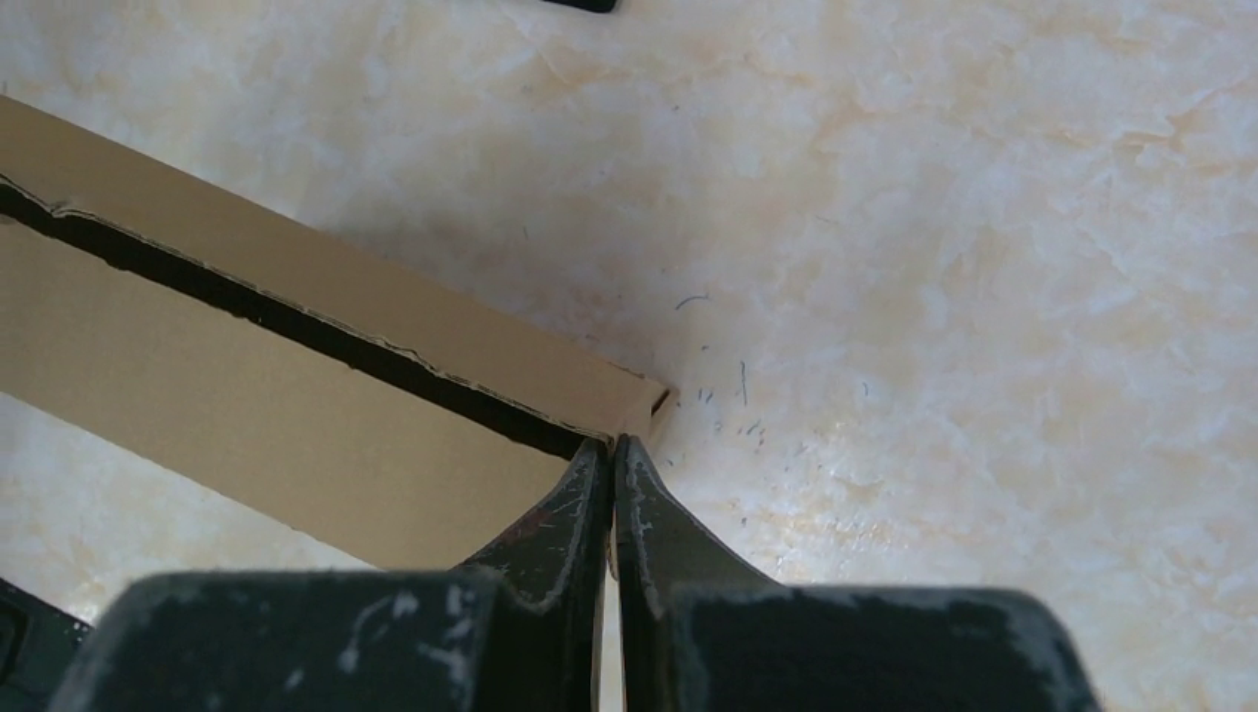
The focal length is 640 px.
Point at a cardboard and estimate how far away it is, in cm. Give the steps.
Location: (251, 352)
Edges: (227, 494), (339, 242)
Apparent size = √((339 − 227)² + (494 − 242)²) = 276 px
Actual size ≈ 8.8 cm
Distance = focal length × actual size / apparent size = 640 × 8.8 / 276 = 20.4 cm
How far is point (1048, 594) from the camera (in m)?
0.345
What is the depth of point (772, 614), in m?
0.032
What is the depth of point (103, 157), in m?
0.200
